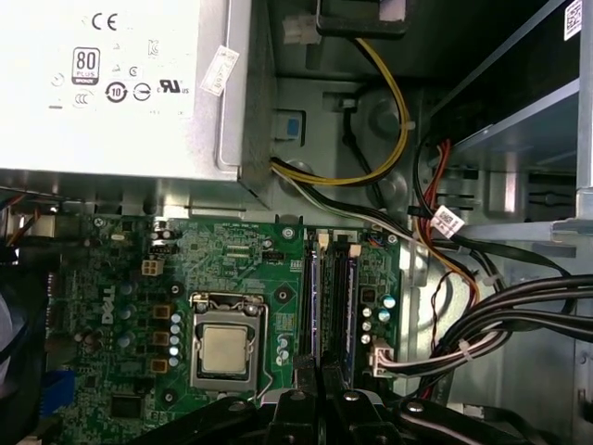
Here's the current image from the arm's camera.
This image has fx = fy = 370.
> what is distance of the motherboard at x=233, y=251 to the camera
25.5 cm
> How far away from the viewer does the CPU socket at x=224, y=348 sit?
24.7 cm
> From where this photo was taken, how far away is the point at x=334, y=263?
24.8 cm
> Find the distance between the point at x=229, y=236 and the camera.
25.6 cm
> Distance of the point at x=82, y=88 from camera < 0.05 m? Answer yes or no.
no
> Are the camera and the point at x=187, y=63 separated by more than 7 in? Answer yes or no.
no
